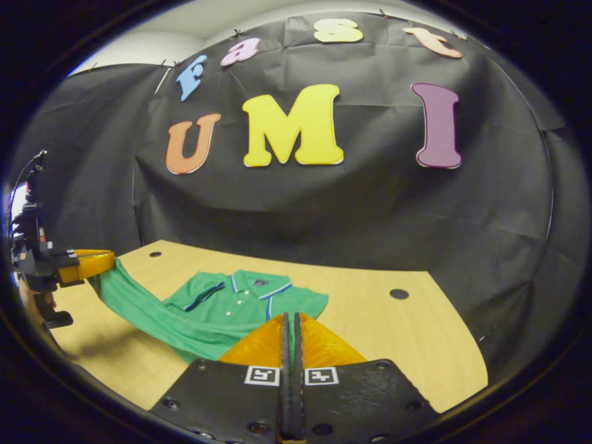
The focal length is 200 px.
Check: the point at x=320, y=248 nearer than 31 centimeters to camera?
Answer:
no
